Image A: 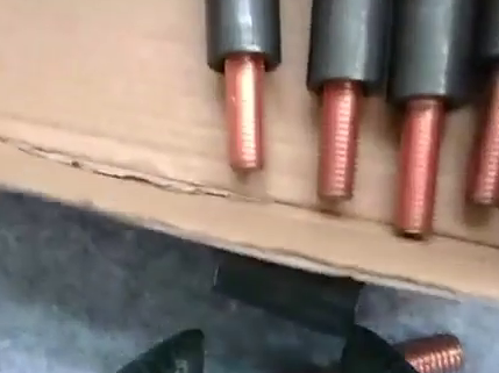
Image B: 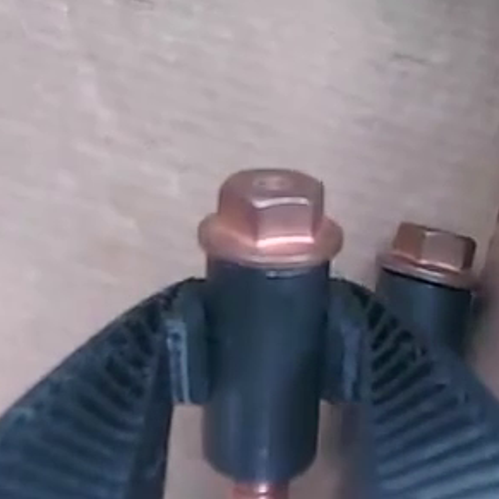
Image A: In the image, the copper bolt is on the right.
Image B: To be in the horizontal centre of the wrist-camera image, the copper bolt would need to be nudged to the left.
